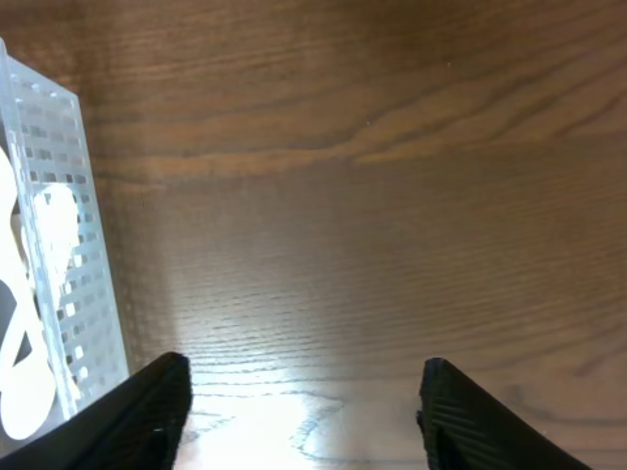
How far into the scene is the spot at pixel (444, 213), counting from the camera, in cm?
The depth is 31.2 centimeters.
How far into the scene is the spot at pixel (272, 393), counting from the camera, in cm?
The depth is 32.6 centimeters.
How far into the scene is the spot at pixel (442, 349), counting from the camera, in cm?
The depth is 32.2 centimeters.
